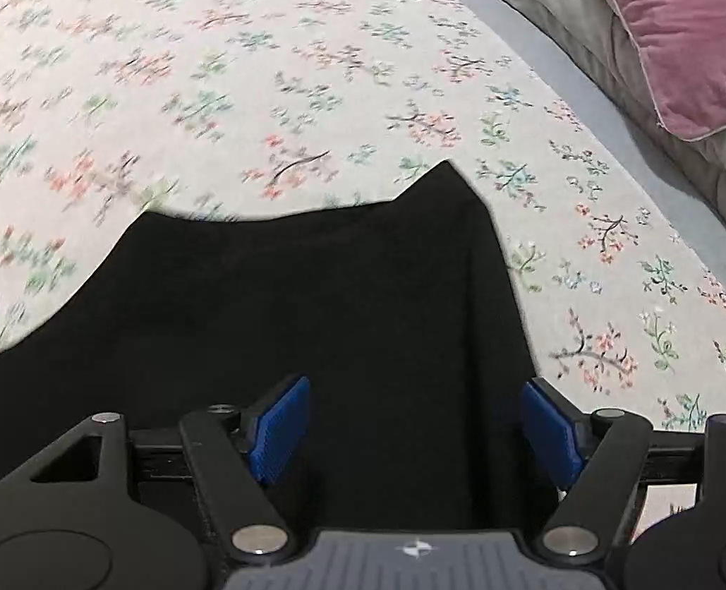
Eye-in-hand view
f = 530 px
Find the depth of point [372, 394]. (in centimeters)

I'd estimate 18.4 cm.

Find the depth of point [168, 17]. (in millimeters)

334 mm.

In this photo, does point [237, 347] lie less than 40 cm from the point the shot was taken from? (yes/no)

yes

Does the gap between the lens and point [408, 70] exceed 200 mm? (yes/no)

yes

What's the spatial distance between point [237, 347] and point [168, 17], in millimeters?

It's about 293 mm.

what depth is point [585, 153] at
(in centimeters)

34.6 cm or so.

